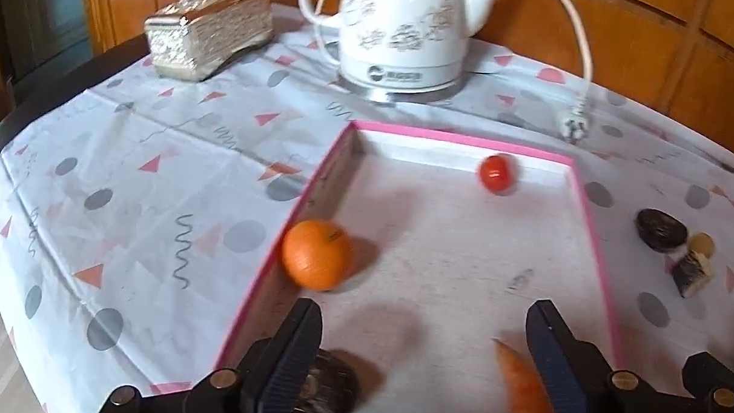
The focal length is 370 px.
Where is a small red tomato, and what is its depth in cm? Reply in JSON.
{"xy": [497, 173], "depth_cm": 27.0}
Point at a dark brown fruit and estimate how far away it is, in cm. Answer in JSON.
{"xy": [320, 401], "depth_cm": 13.6}
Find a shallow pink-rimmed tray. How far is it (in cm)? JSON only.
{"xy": [507, 251], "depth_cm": 24.3}
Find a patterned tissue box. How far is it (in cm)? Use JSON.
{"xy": [208, 30], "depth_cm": 38.3}
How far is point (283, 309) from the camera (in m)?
0.19
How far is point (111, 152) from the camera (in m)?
0.28
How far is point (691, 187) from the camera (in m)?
0.32
